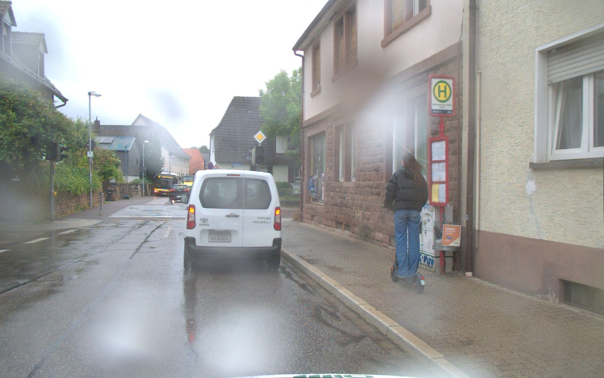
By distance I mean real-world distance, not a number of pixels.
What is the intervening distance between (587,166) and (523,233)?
4.54 ft

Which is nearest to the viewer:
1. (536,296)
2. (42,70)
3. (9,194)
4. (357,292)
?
(536,296)

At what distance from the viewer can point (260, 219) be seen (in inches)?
352

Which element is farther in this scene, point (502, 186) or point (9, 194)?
point (9, 194)

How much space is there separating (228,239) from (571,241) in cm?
529

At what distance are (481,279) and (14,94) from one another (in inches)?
699

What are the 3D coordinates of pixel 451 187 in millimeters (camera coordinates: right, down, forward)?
(2250, 19, 7915)

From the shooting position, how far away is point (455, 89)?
8219 millimetres

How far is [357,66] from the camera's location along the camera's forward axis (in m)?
13.7

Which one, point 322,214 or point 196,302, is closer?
point 196,302

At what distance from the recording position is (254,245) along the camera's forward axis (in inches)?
350

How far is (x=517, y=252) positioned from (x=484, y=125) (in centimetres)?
193

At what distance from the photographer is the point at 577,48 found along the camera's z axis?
20.1 feet

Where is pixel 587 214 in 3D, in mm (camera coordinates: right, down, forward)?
(3165, 305, 5736)

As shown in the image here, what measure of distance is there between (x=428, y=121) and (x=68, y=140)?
15.0m

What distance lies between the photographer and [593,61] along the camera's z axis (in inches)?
230

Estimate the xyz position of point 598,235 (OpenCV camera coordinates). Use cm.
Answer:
(320, 52, 558)

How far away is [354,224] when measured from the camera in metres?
13.9

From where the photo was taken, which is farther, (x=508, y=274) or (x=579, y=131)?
(x=508, y=274)

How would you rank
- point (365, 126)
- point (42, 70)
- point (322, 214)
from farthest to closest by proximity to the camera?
point (42, 70), point (322, 214), point (365, 126)

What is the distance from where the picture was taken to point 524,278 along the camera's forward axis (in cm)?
674

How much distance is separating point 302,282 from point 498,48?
4.64 meters

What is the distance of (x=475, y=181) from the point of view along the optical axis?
7.82m
